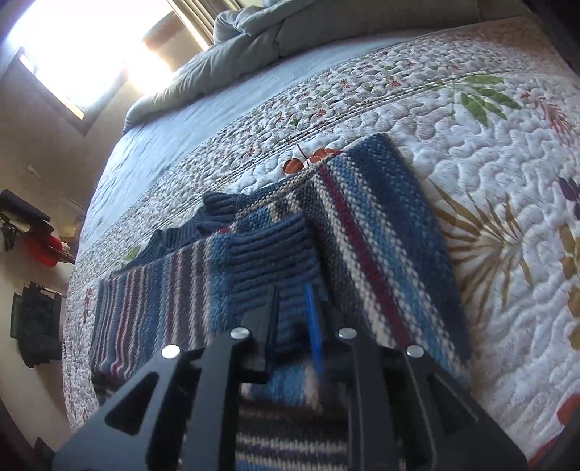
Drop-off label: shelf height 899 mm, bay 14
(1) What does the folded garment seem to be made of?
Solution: It seems to be made of knitted fabric.
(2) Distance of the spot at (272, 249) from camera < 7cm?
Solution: no
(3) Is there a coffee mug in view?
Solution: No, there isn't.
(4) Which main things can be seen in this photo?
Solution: Folded clothing, patterned bedding, black gripper fingers
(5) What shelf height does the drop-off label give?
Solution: The label gives a shelf height of 899 mm.
